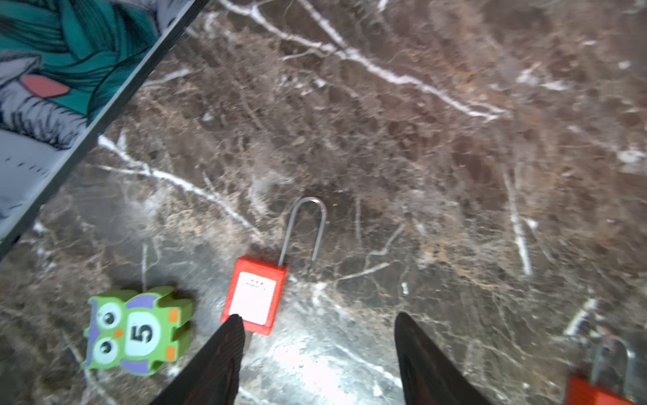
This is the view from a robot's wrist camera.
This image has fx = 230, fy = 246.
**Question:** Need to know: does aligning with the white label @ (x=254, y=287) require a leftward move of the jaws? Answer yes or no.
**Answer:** Yes

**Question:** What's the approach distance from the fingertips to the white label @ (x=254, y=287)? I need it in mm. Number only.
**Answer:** 63

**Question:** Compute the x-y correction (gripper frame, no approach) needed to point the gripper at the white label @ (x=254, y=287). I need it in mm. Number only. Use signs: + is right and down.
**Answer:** (-45, 47)

